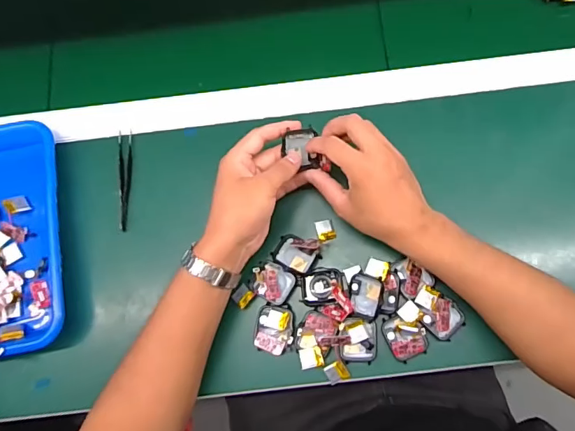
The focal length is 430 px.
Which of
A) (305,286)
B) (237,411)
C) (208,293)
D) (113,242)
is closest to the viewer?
(208,293)

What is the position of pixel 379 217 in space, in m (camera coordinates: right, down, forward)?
(0.085, 0.002, 0.391)

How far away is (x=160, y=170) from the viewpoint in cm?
52.7

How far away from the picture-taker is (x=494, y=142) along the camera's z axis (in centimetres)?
45.7

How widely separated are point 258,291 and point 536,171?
12.85 inches

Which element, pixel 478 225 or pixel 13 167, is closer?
pixel 478 225

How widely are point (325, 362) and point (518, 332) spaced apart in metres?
0.18

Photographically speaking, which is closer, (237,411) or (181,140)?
(181,140)

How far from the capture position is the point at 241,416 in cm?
62.5

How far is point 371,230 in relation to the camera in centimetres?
39.5

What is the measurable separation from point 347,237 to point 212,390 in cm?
20.5

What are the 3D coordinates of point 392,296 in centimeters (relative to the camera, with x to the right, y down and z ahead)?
(10.6, 8.2, 42.5)

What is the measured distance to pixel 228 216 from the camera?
0.40 meters

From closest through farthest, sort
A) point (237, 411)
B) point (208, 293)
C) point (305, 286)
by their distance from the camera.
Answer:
point (208, 293) < point (305, 286) < point (237, 411)

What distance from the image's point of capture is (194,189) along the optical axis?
1.754 ft

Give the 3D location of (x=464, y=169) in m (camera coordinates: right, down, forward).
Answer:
(0.197, -0.051, 0.462)

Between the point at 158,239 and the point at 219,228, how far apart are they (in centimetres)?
14.5

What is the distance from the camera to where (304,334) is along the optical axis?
440 millimetres

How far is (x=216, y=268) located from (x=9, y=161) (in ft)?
0.94

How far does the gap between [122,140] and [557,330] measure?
483 millimetres

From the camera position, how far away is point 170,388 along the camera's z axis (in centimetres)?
40.1

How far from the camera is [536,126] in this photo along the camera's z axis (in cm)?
44.8

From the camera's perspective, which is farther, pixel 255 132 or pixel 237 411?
pixel 237 411
